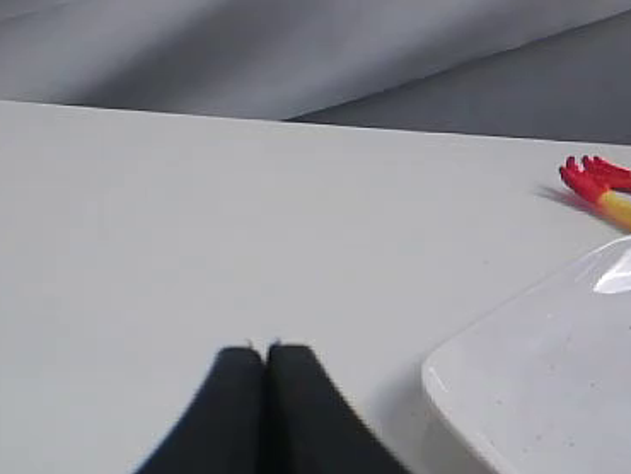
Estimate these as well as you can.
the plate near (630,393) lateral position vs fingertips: Right 17.8 cm.
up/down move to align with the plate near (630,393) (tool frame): Down 15.0 cm.
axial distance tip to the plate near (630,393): 25.1 cm.
